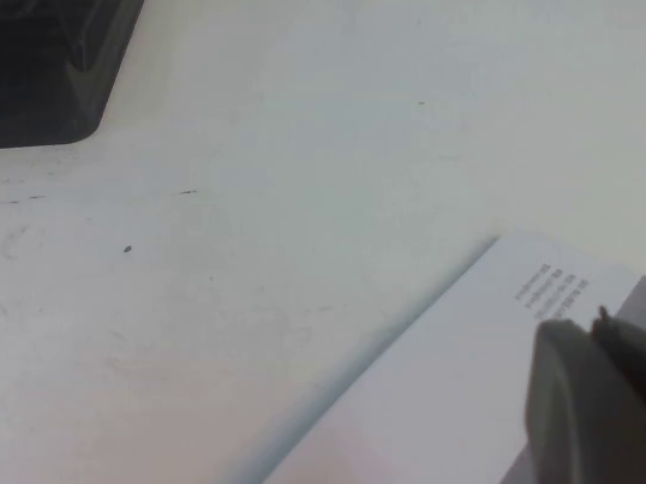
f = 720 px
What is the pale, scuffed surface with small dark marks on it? A white tabletop or similar flat work surface
closer one? the white printed sheet at (446, 394) / the point at (268, 67) The white printed sheet at (446, 394)
Quick one: depth of the spot at (40, 69)? Report lengths in centimetres. 39.8 centimeters
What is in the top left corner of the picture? Part of a black object with a rounded corner
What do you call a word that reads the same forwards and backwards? A palindrome
Is the distance from the camera to the point at (444, 1) smaller than the distance from the camera to the point at (515, 380)? Nope
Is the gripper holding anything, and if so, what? The gripper doesn't appear to be holding anything.
distance the white printed sheet at (446, 394) and the spot at (40, 69)
Report lengths in centimetres. 28.4 centimeters
